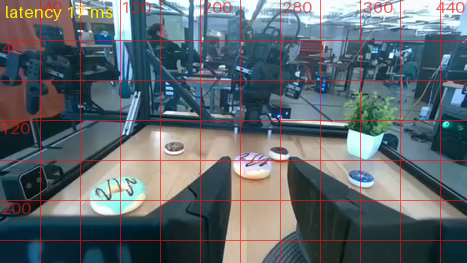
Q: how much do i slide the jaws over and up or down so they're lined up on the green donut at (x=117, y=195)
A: 0.188m left, 0.161m down
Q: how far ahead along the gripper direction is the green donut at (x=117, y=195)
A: 0.206m
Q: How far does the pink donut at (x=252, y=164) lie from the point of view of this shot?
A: 0.492m
